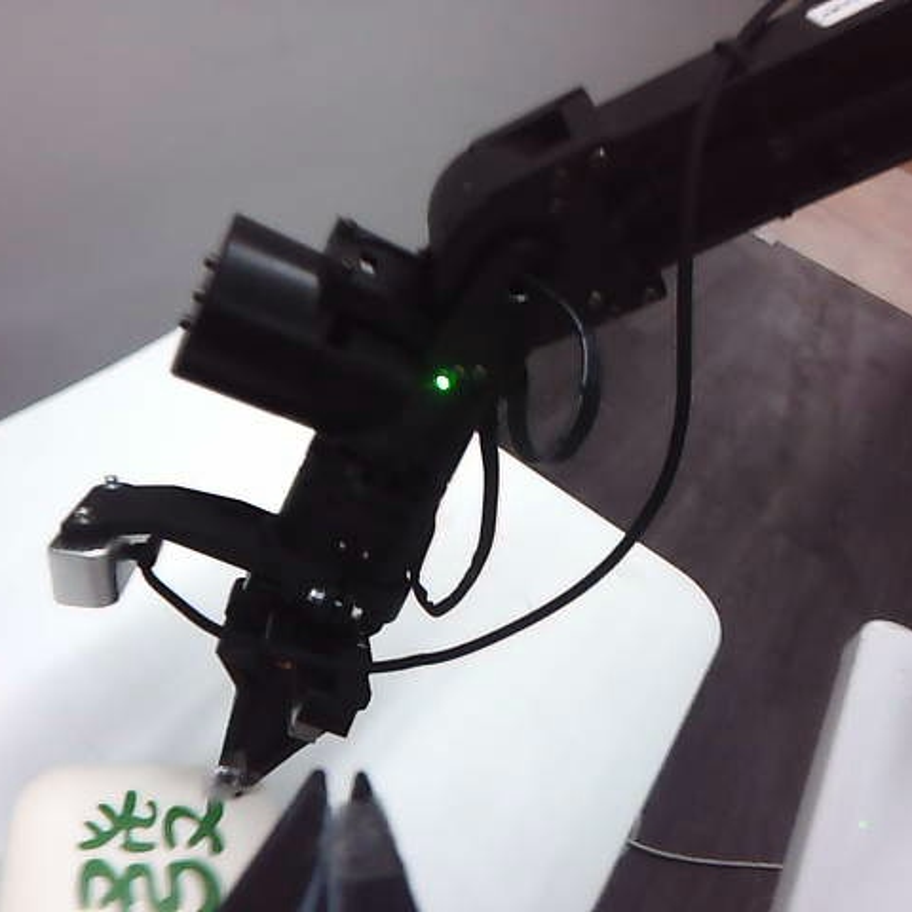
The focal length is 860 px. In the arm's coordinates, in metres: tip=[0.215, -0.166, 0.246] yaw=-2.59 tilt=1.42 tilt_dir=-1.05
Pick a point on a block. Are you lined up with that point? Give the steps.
Block: pixel (118, 852)
Spot straight below the gripper: below the image
Gap right in the image ≈ -0.056 m
Gap up in the image ≈ 0.141 m
Image right, in the arm's axes = (cos(yaw), sin(yaw)) = (cos(-2.59), sin(-2.59)) = (-0.852, -0.524)
Image up, in the arm's axes = (-sin(yaw), cos(yaw)) = (0.524, -0.852)
Move = gap right * image right + gap up * image up = -0.056 * (-0.852, -0.524) + 0.141 * (0.524, -0.852) = (0.122, -0.091) m
Target = tip + move = (0.215, -0.166) + (0.122, -0.091) = (0.337, -0.257) m
Distance to move = sqrt(0.122^2 + (-0.091)^2) = 0.152 m
Lined up (within 0.02 m)? 0.152 >= 0.02, so no
